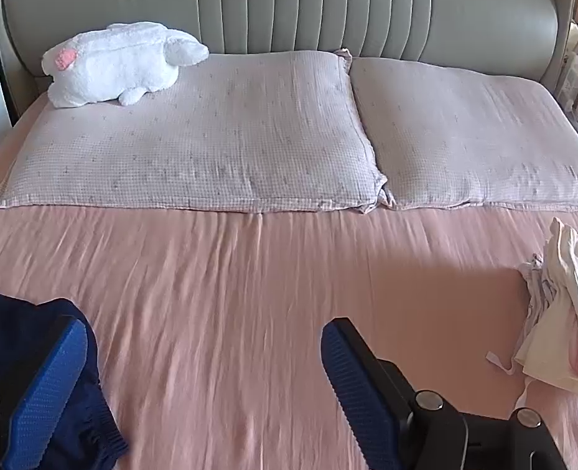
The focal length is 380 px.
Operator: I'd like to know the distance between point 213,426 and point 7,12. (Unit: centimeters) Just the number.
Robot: 96.4
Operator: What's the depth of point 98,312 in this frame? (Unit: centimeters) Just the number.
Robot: 45.9
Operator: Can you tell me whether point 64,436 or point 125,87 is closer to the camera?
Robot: point 64,436
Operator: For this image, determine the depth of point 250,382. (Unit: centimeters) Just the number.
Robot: 43.4
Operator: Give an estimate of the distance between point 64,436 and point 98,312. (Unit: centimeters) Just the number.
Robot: 17.9
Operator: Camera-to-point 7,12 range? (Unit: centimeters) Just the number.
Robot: 61.1
